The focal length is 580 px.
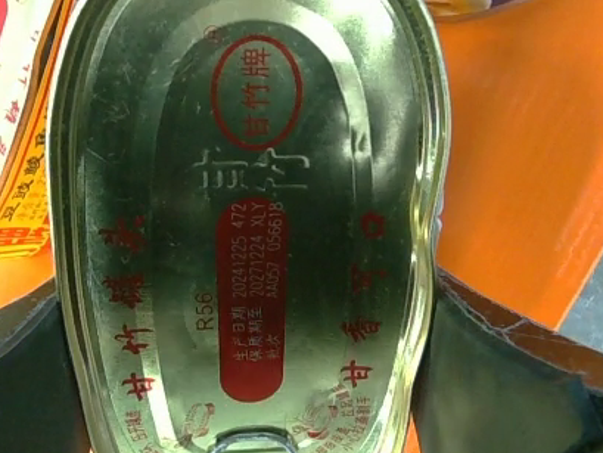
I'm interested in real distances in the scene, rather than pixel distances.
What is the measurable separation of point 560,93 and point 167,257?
0.107 meters

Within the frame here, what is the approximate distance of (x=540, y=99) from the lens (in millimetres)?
150

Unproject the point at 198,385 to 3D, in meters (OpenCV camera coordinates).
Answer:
(-0.021, 0.032, 0.114)

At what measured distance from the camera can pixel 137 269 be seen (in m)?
0.107

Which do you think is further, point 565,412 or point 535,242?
point 535,242

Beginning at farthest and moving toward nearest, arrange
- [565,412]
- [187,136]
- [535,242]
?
[535,242] → [187,136] → [565,412]

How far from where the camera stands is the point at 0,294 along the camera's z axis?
0.756ft

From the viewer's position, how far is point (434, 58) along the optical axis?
10.4 centimetres

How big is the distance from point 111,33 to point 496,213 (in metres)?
0.107

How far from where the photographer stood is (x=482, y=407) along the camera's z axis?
9.6 cm

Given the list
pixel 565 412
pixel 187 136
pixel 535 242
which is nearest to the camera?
pixel 565 412

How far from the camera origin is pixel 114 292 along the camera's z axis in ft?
0.353

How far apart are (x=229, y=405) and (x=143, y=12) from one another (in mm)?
76

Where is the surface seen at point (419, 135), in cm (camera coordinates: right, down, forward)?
(2.1, -1.7, 10.6)

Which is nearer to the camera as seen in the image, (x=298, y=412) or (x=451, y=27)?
(x=298, y=412)

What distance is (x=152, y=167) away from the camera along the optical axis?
0.338 feet

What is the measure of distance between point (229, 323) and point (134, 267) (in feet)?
0.069

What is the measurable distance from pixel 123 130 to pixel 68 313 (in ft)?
0.116

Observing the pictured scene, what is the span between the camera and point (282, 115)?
10.3cm

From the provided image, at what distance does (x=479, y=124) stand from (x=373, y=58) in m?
0.064

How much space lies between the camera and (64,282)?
10.6 cm

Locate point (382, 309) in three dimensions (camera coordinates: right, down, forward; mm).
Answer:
(16, 16, 114)

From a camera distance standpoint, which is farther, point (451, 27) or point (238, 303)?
point (451, 27)
